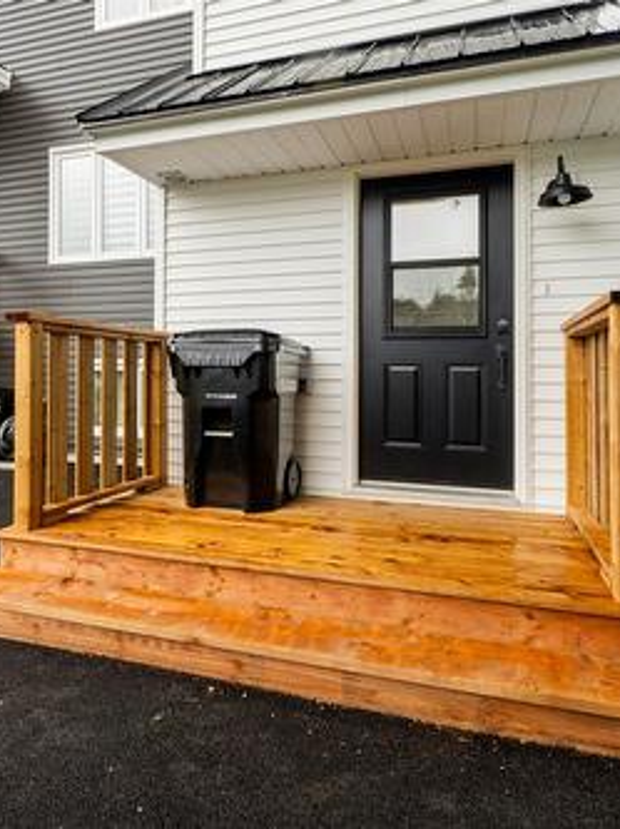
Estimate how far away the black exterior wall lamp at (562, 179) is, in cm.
319.2
